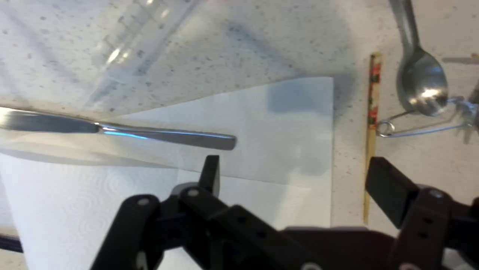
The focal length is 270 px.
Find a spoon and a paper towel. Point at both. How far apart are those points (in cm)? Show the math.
Spoon: at (424, 83), depth ~ 25.6 cm
Paper towel: at (67, 192), depth ~ 24.0 cm
Difference in the image plane ~ 33.7 cm
Depth difference = 25.6 - 24.0 = 1.6 cm
Straight-line distance = sqrt(difference in the image plane**2 + depth difference**2) = sqrt(33.7**2 + 1.6**2) = 33.7 cm
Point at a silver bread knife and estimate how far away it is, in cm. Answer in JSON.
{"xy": [20, 120], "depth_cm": 22.5}
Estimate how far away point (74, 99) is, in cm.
22.9
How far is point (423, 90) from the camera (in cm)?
25.8
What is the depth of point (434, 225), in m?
0.088
